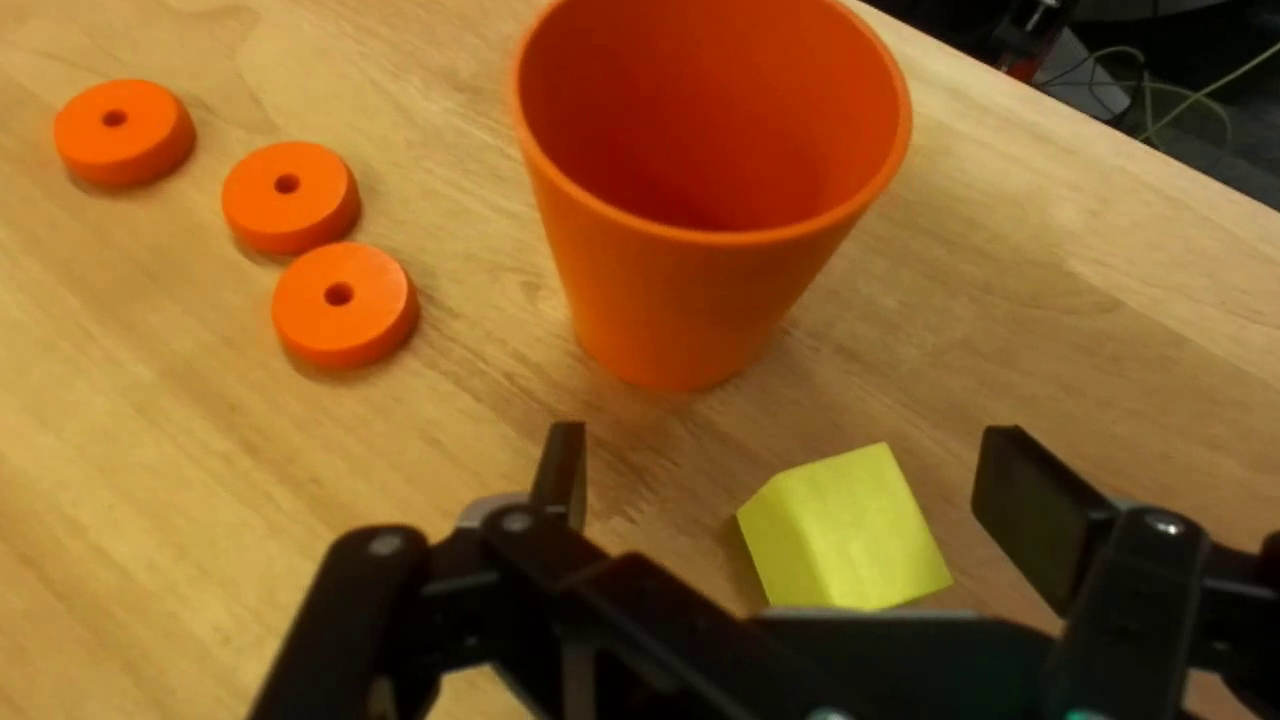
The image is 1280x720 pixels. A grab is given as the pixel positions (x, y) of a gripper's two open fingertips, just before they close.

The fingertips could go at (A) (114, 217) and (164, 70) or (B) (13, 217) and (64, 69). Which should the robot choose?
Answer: A

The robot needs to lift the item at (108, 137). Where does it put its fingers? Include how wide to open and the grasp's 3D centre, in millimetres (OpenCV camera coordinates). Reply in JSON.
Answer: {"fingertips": [[32, 185], [220, 98]], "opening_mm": 59, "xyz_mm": [-159, -70, 228]}

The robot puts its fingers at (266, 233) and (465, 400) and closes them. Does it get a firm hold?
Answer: No

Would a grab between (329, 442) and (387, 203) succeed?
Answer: Yes

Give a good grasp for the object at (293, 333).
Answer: [[304, 433], [388, 211]]

